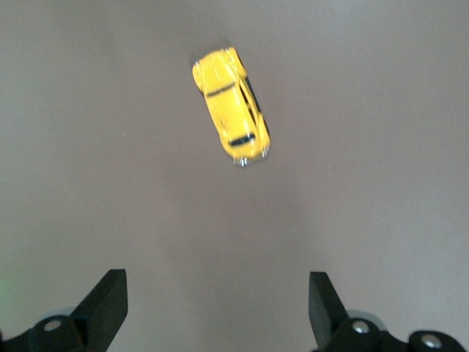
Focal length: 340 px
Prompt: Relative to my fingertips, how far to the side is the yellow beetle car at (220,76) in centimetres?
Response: Left by 0.8 centimeters.

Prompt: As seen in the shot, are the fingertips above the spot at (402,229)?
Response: No.

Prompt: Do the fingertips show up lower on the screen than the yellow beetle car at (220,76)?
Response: Yes.

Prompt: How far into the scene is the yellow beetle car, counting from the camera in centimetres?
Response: 29.6 centimeters.

